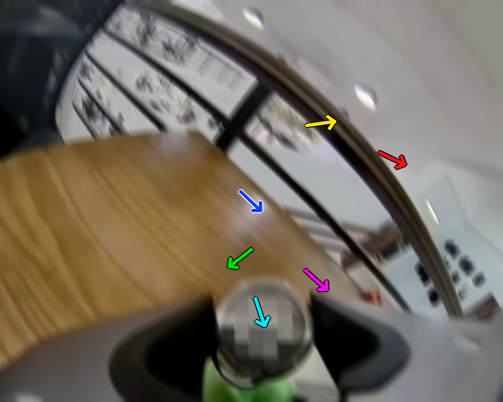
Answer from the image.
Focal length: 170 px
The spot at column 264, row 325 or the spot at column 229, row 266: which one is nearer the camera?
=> The spot at column 264, row 325
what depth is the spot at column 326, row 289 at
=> 13.5 in
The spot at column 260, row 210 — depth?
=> 15.5 in
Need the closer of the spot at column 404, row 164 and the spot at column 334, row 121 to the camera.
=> The spot at column 334, row 121
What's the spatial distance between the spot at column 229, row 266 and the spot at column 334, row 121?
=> 16.9 in
